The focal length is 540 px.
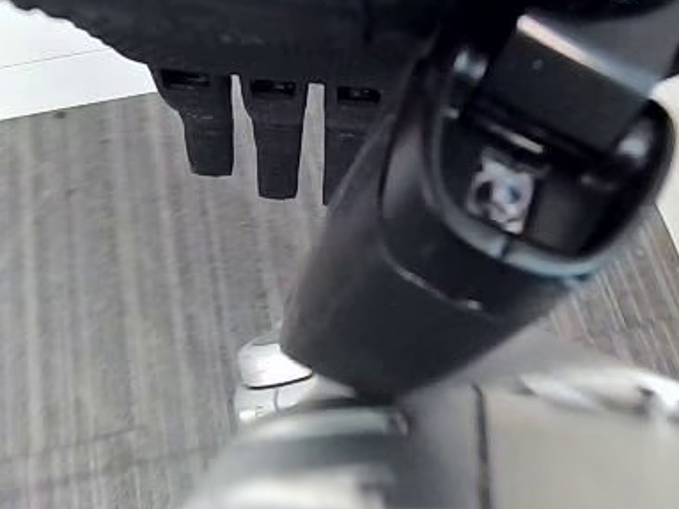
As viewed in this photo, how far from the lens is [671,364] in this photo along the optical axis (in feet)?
2.01

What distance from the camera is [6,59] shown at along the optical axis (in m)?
0.64

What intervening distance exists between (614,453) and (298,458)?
46 millimetres

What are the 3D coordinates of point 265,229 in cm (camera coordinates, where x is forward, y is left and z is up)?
(68.8, 9.6, 3.3)

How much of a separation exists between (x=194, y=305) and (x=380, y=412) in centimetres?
61.7

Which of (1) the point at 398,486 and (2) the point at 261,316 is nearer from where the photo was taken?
(1) the point at 398,486

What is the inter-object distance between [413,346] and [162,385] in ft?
2.06

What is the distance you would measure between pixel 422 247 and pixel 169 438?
0.64 meters

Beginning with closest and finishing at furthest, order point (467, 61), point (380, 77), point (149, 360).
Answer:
point (467, 61) → point (380, 77) → point (149, 360)

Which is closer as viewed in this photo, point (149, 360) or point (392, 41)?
point (392, 41)

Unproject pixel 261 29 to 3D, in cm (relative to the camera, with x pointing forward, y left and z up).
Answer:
(6.2, 0.9, 2.7)

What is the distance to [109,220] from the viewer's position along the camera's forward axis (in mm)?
704

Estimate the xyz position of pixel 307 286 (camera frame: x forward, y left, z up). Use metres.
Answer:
(0.082, 0.005, -0.005)

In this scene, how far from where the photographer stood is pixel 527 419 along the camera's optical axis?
8.2 centimetres

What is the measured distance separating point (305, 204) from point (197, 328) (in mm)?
202

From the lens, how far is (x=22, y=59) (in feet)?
2.11

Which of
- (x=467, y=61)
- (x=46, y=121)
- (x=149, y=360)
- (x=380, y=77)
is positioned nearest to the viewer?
(x=467, y=61)

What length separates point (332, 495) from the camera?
0.07 meters

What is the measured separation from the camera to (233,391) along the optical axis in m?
0.64

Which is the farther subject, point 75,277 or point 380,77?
point 75,277

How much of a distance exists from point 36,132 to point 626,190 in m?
0.84

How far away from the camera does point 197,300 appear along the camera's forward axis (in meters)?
0.67

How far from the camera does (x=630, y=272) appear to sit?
0.64 meters
